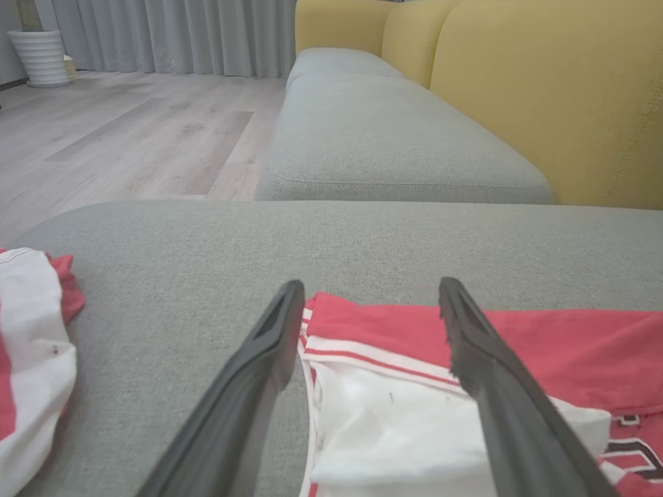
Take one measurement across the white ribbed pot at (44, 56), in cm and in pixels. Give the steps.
True size ≈ 28.0 cm
Edges: (22, 61), (63, 52)
Size in the image = √((63 − 22)² + (61 − 52)²) = 42 px
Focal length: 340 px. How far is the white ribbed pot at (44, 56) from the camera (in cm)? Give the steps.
Depth = focal length × true size / size in the image = 340 × 28.0 / 42 = 226.7 cm
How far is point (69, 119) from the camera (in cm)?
180.8
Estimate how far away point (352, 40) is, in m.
2.454
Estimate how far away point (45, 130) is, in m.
1.644
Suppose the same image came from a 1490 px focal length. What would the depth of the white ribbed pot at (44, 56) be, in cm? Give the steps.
Depth = focal length × true size / size in the image = 1490 × 28.0 / 42 = 993.3 cm
